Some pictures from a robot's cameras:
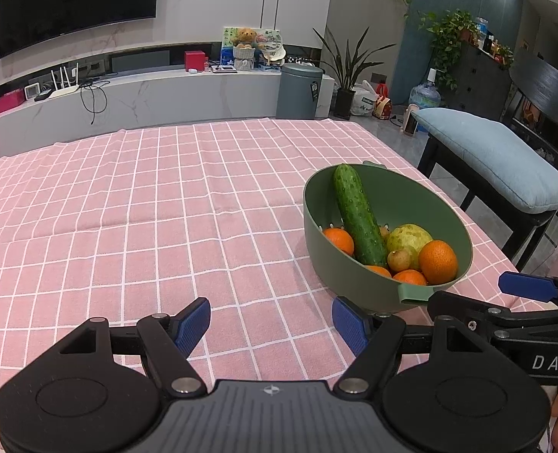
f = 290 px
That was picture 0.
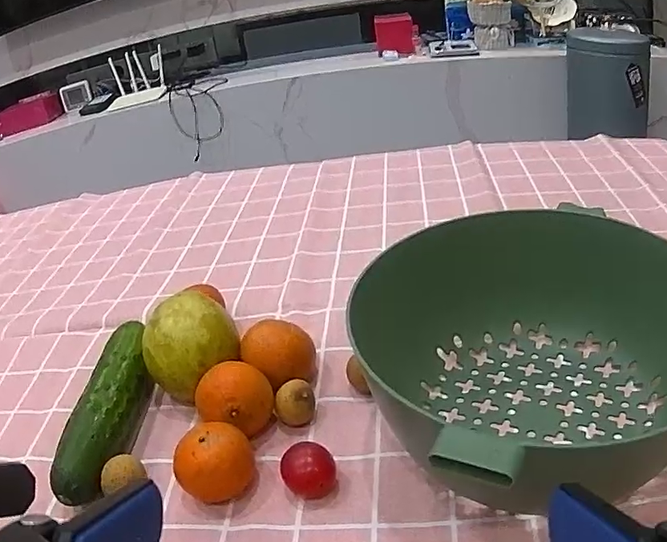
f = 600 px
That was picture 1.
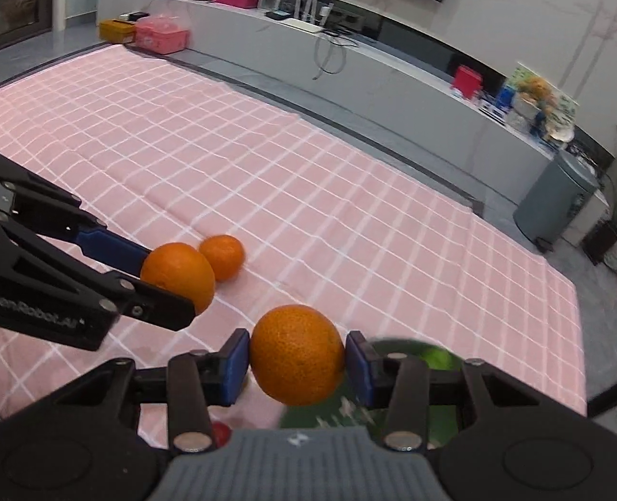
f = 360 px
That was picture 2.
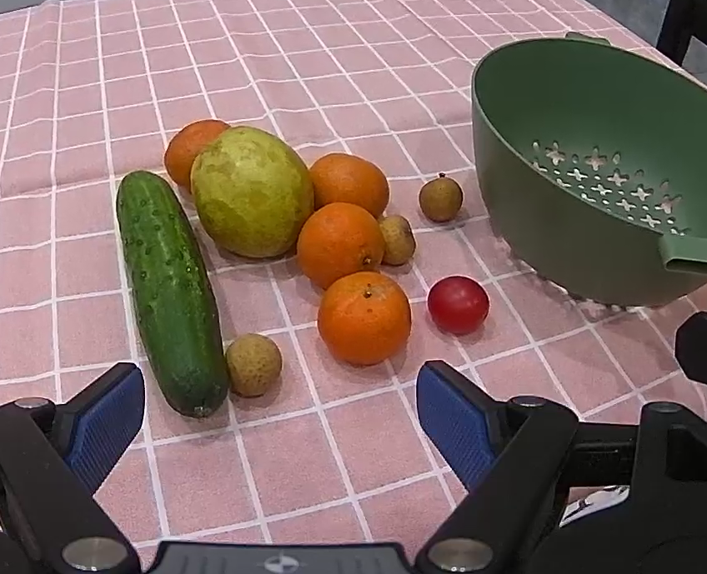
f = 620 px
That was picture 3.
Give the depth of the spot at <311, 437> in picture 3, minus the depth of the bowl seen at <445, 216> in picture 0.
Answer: -0.041 m
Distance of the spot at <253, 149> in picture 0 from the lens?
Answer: 0.524 m
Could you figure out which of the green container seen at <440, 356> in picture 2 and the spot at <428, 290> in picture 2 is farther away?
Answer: the spot at <428, 290> in picture 2
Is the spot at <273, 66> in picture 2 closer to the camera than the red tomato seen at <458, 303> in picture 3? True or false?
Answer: false
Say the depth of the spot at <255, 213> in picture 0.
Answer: 0.377 m
